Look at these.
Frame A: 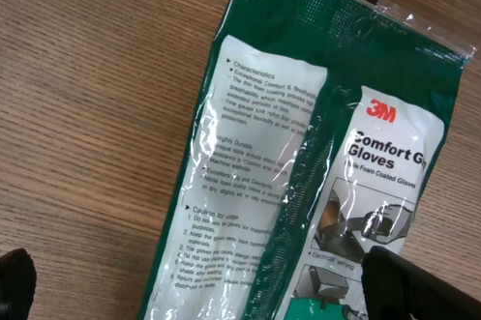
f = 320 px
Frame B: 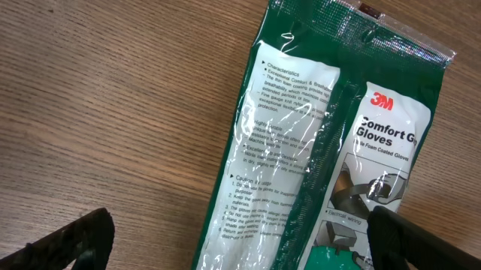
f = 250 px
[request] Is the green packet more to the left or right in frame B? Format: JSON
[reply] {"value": "right"}
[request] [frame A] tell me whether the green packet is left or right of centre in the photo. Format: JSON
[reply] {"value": "right"}
